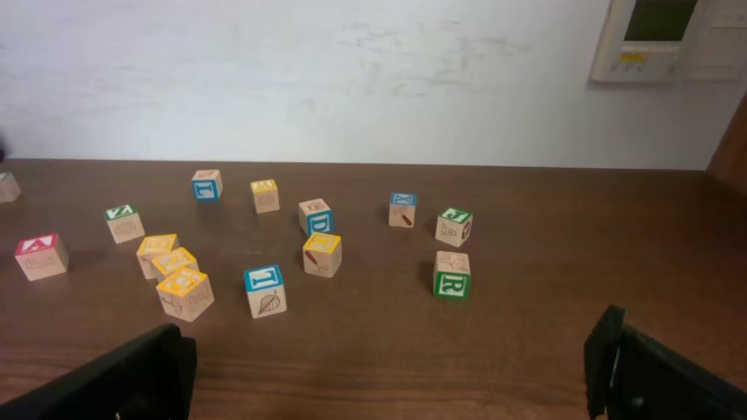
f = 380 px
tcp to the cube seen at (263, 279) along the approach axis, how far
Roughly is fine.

Approximately 20cm.

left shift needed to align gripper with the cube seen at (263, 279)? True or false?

True

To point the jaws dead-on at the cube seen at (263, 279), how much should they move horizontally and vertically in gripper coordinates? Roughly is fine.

9cm left and 12cm down.

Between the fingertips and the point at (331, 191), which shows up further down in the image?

The fingertips.

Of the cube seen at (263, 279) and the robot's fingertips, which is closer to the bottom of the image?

The robot's fingertips.

